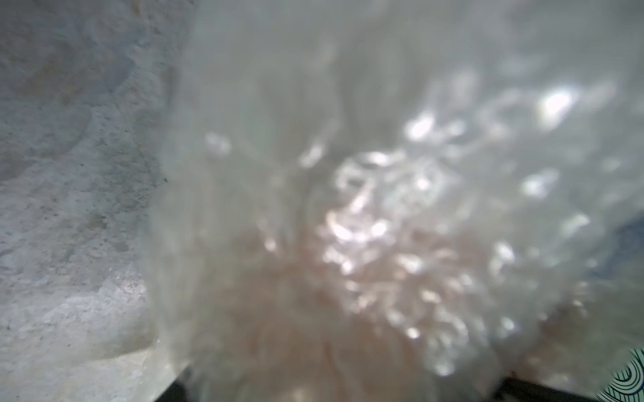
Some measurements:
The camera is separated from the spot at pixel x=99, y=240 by 0.102 metres.
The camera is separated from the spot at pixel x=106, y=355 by 0.115 metres.
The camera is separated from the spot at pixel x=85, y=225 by 0.098 metres.
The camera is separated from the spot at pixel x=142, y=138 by 0.099 metres.
